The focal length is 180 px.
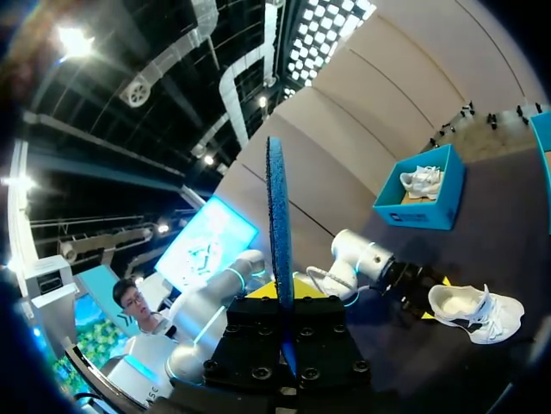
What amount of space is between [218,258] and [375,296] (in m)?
1.534

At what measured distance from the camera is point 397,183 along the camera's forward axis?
2.613 feet

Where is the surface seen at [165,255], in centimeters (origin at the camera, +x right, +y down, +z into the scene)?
(-120.0, 42.7, 146.1)

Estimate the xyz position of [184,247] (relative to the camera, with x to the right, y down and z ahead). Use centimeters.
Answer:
(-102.4, 34.6, 157.8)

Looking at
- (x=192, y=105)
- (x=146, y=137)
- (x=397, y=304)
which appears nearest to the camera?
(x=397, y=304)

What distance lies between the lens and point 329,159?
6.081 feet

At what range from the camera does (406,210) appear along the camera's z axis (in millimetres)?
568

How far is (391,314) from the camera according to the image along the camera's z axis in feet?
1.491

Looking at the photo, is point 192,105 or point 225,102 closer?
point 192,105

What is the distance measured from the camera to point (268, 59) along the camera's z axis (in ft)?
13.874

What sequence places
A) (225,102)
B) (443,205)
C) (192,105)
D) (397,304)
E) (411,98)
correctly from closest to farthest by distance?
(443,205) < (397,304) < (411,98) < (192,105) < (225,102)

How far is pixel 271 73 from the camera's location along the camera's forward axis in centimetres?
487.4

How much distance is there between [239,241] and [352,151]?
5.268 feet

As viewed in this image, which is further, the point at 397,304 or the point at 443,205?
the point at 397,304

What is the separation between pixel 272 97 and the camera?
5.553 m

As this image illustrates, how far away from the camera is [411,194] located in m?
0.700

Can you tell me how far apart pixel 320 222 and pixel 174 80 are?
179.03 inches

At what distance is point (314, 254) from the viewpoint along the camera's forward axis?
2092mm

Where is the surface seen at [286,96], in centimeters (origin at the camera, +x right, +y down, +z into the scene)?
(-4.9, -413.4, 553.5)

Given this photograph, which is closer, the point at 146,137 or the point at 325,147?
the point at 325,147

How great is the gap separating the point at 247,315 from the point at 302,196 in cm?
191.3

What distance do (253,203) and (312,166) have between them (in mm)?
767

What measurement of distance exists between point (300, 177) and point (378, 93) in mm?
1570
